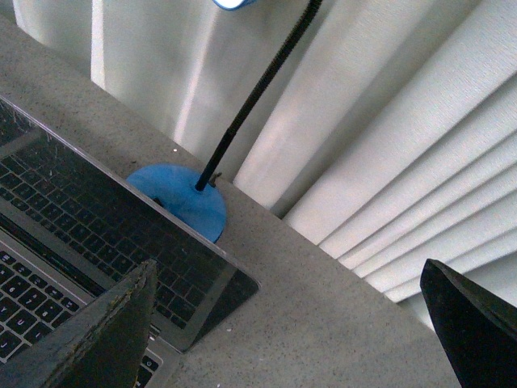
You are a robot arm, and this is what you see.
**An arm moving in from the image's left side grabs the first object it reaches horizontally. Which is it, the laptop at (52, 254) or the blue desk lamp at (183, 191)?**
the laptop

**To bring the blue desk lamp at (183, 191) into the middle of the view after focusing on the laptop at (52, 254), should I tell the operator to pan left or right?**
right

